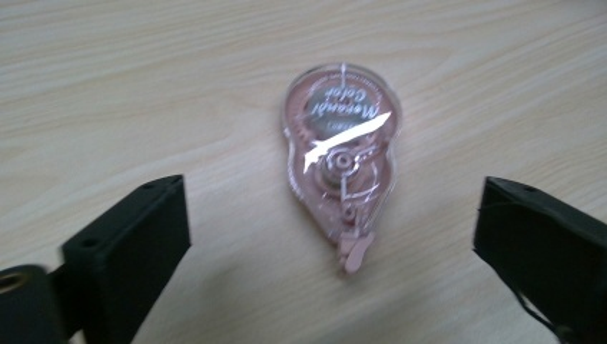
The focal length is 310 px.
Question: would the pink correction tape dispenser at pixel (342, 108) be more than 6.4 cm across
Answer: no

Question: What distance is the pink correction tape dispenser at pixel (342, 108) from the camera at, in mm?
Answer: 131 mm

